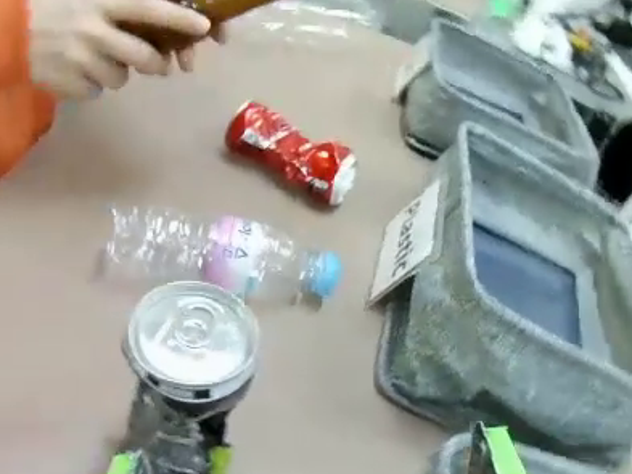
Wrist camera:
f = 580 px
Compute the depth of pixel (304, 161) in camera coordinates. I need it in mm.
537 millimeters
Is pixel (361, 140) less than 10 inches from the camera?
No
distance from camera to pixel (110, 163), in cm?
50.6 centimeters
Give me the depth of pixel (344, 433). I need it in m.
0.372 meters
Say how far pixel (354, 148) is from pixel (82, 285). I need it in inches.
13.8 inches
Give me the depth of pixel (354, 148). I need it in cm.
64.3 centimeters
